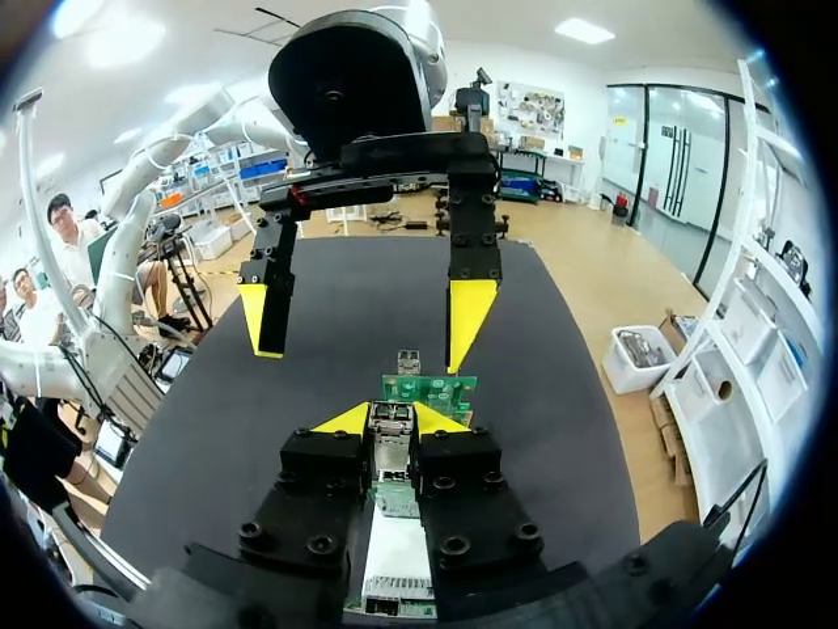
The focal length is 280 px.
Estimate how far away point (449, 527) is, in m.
0.050
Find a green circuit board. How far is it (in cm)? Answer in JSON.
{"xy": [437, 392], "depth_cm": 19.4}
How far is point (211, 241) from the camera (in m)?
2.375
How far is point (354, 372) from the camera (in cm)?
36.9
